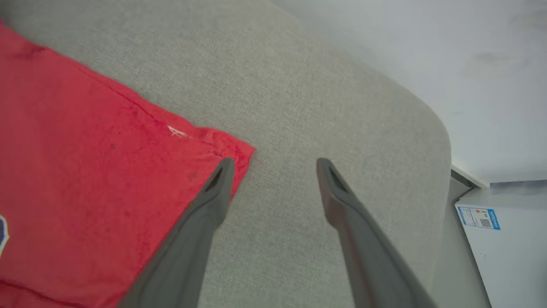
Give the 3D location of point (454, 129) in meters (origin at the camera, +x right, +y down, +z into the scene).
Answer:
(0.504, -0.057, 0.562)

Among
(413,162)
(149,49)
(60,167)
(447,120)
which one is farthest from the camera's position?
(447,120)

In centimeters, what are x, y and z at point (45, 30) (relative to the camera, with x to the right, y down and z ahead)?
(-21.9, -11.6, 18.9)

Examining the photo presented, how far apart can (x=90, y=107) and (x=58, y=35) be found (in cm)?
8.4

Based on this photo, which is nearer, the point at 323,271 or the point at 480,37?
the point at 323,271

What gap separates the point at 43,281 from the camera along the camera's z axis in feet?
0.52

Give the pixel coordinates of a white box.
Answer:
[508,239]

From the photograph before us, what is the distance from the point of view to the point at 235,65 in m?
0.24

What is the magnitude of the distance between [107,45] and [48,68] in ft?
0.18

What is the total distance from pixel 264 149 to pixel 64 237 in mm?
189

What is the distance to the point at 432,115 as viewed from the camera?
13.54 inches

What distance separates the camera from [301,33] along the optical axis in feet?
0.93

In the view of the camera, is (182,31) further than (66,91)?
Yes

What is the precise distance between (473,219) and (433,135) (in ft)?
2.27

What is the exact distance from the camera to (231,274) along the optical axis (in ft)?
0.64

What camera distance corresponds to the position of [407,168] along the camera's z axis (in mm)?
283

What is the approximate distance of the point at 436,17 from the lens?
352 millimetres

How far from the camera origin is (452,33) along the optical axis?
0.36 meters
